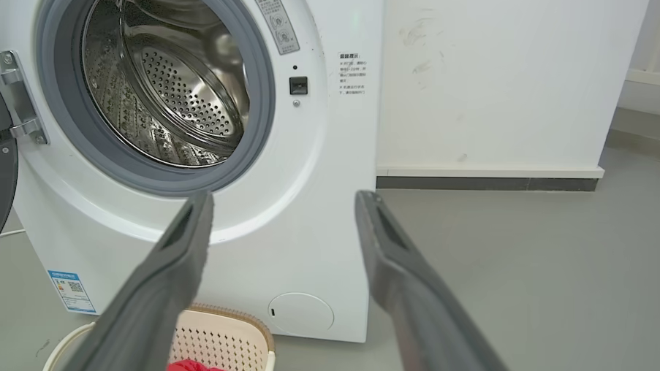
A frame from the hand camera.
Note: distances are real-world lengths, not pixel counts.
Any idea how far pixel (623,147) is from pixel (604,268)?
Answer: 76.2cm
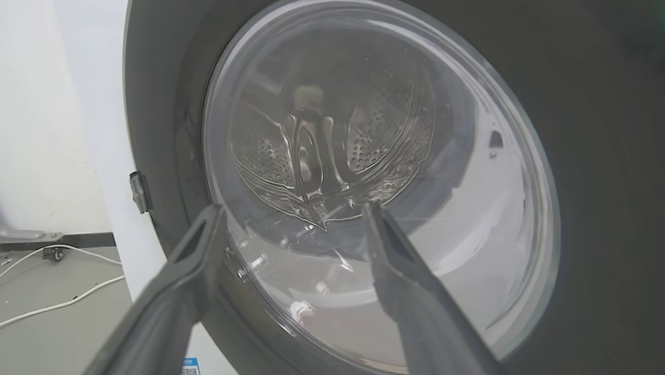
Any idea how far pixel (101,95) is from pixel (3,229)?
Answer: 102.2cm
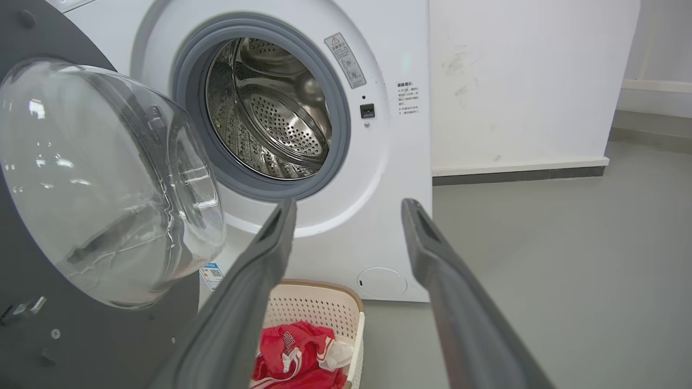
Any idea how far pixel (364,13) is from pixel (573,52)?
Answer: 85.0cm
